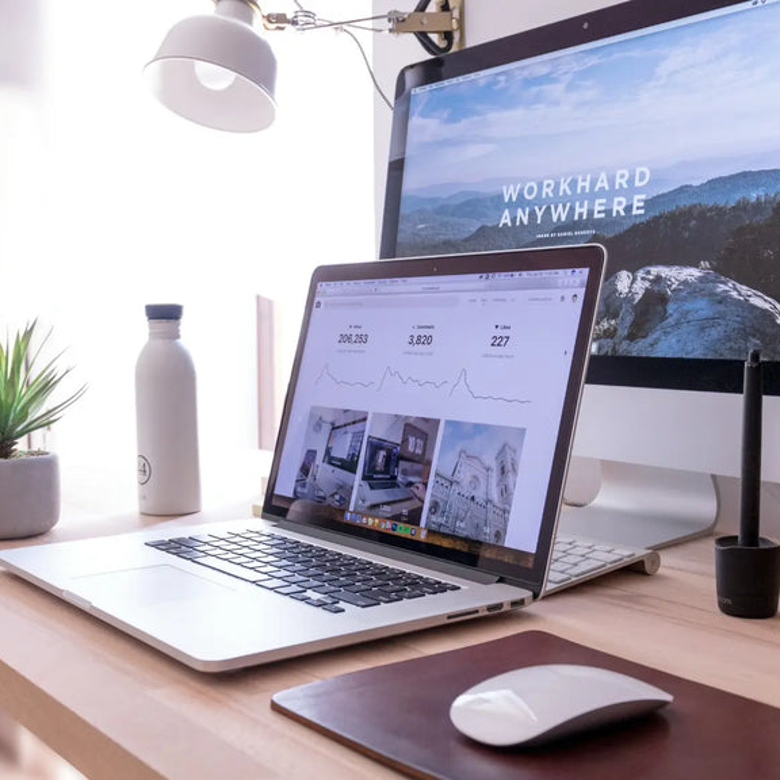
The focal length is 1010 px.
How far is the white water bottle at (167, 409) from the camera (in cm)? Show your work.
Opposite edges: (163, 303), (170, 517)
Actual span across the view ≈ 21.4 cm
Span in pixels = √((170 - 163)² + (517 - 303)²) = 214 px
Distance from the camera = focal length × actual span / span in pixels = 1010 × 21.4 / 214 = 101.0 cm
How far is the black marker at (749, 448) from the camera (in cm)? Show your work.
Opposite edges: (754, 349), (748, 548)
Actual span across the view ≈ 13.1 cm
Span in pixels = √((754 - 748)² + (548 - 349)²) = 199 px
Distance from the camera = focal length × actual span / span in pixels = 1010 × 13.1 / 199 = 66.5 cm
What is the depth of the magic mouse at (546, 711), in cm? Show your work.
Opposite edges: (453, 727), (641, 680)
Actual span across the view ≈ 8.4 cm
Span in pixels = √((641 - 453)² + (727 - 680)²) = 194 px
Distance from the camera = focal length × actual span / span in pixels = 1010 × 8.4 / 194 = 43.7 cm
